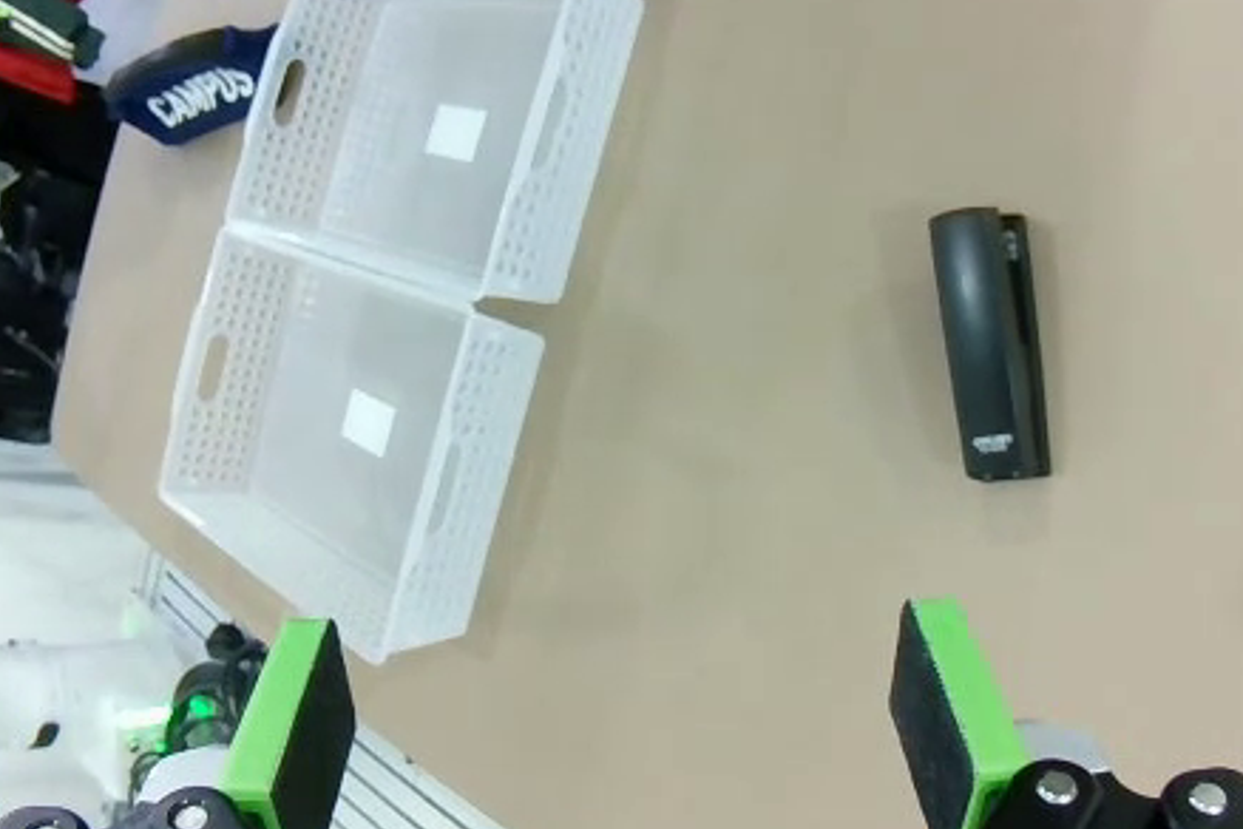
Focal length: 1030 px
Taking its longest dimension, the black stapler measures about 11.4 centimeters.
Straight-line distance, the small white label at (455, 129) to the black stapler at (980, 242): 39.7 centimeters.
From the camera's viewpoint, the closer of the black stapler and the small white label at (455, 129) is the black stapler.
